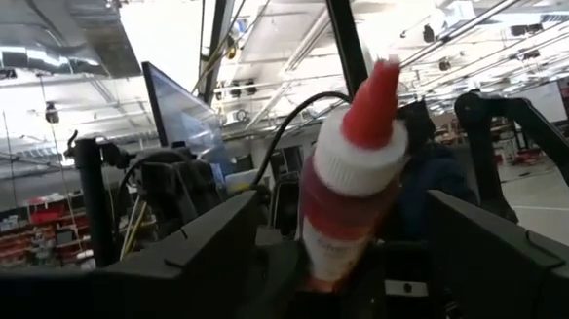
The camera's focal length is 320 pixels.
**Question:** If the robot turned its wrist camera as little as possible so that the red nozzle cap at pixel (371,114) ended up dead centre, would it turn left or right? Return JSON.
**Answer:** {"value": "right"}

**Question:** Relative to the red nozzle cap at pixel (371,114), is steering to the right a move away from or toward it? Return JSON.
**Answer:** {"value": "toward"}

